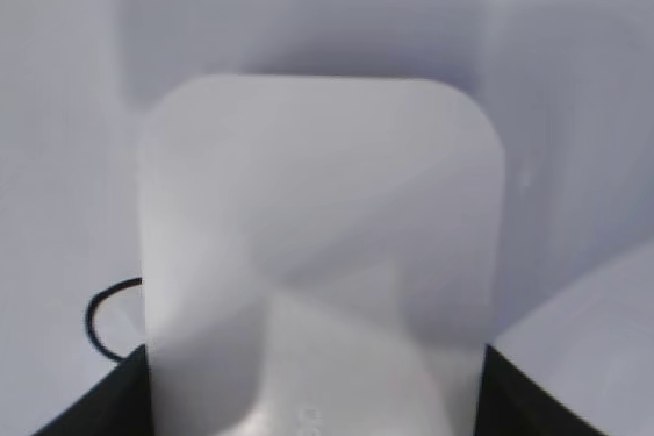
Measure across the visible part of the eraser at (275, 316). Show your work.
Real span ~ 6.2 cm
Opposite edges: (145, 316), (487, 316)
Span in the image = 487 - 145 = 342 px
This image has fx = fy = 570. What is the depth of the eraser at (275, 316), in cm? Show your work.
Distance = focal length * real span / span in the image = 570 * 6.2 / 342 = 10.3 cm
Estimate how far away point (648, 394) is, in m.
0.145
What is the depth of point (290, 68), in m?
0.120
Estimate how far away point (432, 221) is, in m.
0.098
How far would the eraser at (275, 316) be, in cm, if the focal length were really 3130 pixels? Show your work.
Distance = focal length * real span / span in the image = 3130 * 6.2 / 342 = 56.7 cm
